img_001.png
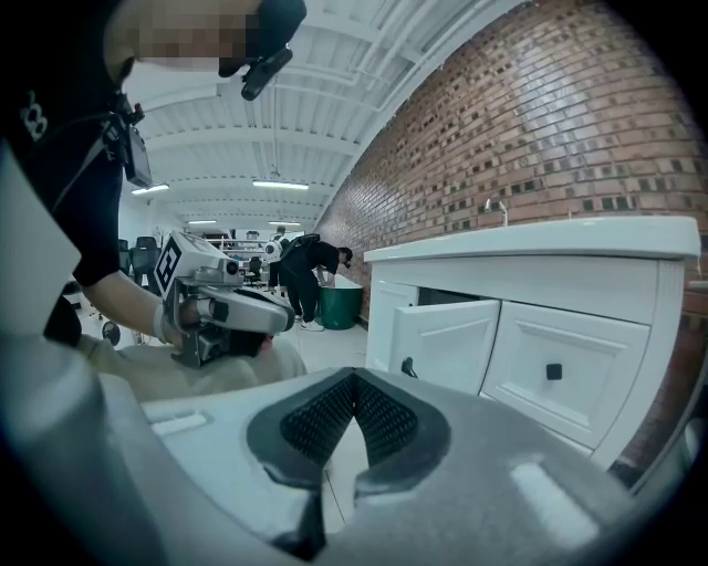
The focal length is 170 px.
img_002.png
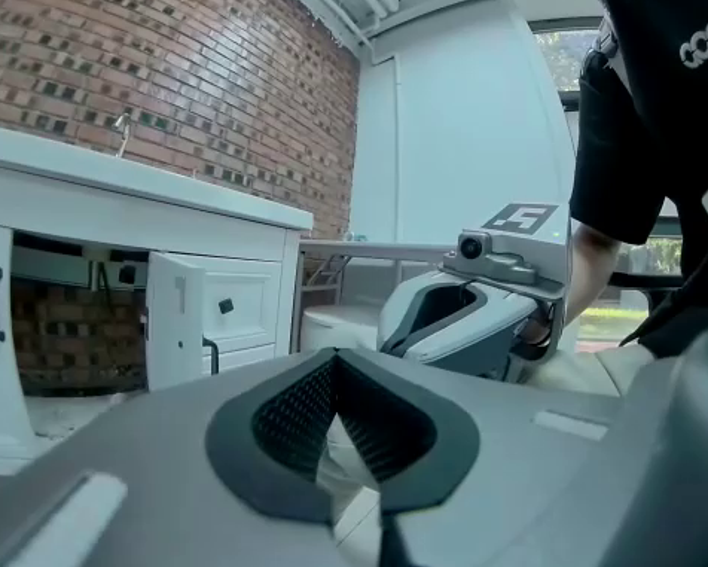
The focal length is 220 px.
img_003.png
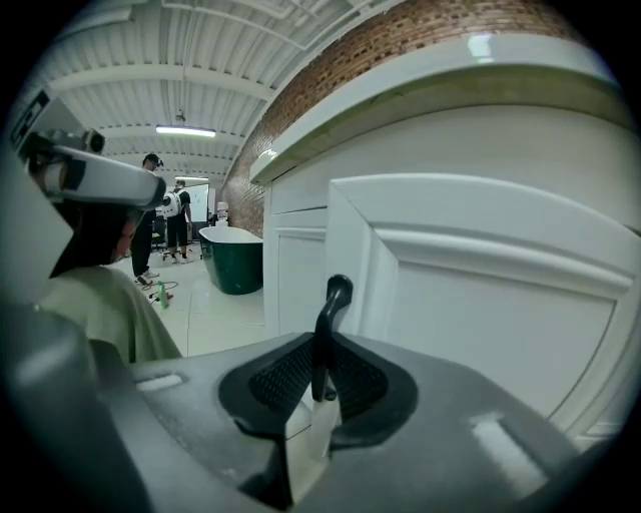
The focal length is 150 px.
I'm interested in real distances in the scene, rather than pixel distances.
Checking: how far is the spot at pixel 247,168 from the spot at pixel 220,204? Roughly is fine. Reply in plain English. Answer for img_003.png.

The spot at pixel 247,168 and the spot at pixel 220,204 are 1.4 metres apart.

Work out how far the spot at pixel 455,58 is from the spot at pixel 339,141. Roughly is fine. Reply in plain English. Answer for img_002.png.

Going straight from the spot at pixel 455,58 to the spot at pixel 339,141 covers 1.1 metres.

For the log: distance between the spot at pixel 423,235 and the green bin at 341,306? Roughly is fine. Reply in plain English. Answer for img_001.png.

Measured point to point, the spot at pixel 423,235 and the green bin at 341,306 are 1.2 metres apart.

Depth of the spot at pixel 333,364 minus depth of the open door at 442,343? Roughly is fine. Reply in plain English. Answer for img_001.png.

Along the viewing axis, the spot at pixel 333,364 lies beyond the open door at 442,343 by 1.0 metres.

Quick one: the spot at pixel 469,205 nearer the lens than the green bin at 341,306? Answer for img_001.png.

Yes

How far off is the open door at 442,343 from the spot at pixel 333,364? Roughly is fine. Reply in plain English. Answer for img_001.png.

Measured point to point, the spot at pixel 333,364 and the open door at 442,343 are 1.2 metres apart.

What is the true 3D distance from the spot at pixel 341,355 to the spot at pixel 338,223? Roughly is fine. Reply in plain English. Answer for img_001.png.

The spot at pixel 341,355 and the spot at pixel 338,223 are 2.6 metres apart.

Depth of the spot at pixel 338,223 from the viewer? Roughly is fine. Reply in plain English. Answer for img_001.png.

From the lens, the spot at pixel 338,223 is about 3.2 metres away.

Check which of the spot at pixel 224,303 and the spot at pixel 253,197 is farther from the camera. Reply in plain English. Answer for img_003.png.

From the camera's viewpoint, the farther of the spot at pixel 224,303 and the spot at pixel 253,197 is the spot at pixel 253,197.

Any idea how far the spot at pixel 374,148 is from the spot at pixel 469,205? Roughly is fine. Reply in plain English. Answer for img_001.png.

From the spot at pixel 374,148 to the spot at pixel 469,205 it is 1.7 metres.

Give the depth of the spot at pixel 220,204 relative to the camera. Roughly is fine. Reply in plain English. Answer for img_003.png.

The range from the camera to the spot at pixel 220,204 is 3.0 metres.

